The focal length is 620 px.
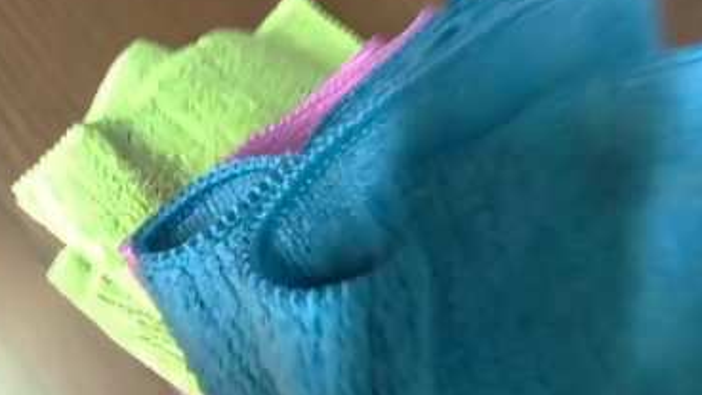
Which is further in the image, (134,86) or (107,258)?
(134,86)

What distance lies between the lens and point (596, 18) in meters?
0.131

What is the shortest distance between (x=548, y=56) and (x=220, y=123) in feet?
0.350

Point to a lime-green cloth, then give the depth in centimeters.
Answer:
(159, 119), 20.0 centimeters

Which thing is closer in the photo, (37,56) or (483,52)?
(483,52)

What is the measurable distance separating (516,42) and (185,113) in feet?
0.367

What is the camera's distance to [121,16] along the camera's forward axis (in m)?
0.269

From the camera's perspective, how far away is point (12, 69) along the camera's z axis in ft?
0.831

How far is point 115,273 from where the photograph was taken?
0.188 metres

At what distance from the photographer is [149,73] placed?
210mm

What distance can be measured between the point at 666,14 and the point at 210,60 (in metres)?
0.264

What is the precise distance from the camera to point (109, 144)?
0.598 ft

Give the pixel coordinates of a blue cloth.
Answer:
(521,292)

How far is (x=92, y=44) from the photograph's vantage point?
0.865 ft

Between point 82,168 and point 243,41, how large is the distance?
7.5 centimetres

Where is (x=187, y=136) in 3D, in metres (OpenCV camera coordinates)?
(-0.053, -0.020, 0.201)

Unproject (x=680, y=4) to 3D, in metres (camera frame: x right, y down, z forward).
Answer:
(0.177, -0.103, 0.354)

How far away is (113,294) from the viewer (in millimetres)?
198

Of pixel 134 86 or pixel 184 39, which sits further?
pixel 184 39
